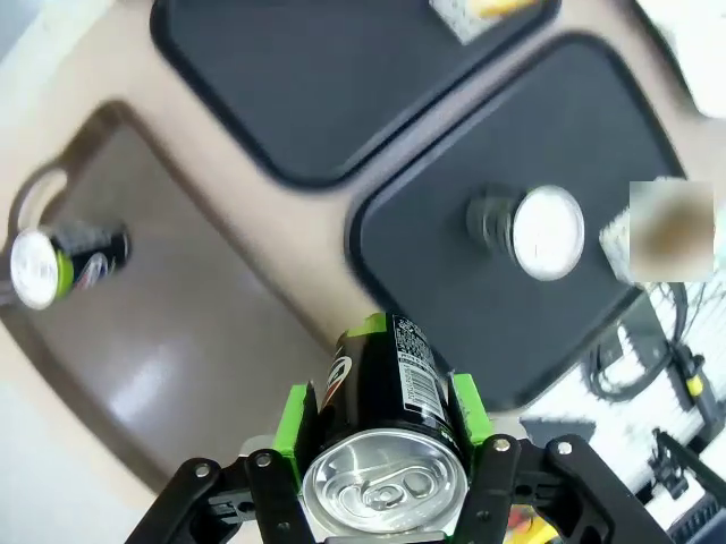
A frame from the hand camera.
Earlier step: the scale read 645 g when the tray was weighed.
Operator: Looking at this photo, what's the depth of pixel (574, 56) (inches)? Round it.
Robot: Estimated at 12 in.
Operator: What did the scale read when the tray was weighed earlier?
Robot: The scale read 645 g.
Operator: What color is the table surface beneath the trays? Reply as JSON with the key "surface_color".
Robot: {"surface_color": "beige"}
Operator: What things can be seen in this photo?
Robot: There are black and brown trays, black and green drink cans, a cup-like object with a white round top, some cables and a gripper with green fingertips.
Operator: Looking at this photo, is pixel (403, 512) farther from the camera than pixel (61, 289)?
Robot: No.
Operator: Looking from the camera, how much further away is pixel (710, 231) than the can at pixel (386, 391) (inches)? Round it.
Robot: 6 in.
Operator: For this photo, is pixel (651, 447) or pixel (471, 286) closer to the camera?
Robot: Pixel (471, 286).
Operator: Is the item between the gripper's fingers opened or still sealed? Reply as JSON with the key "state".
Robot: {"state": "sealed"}
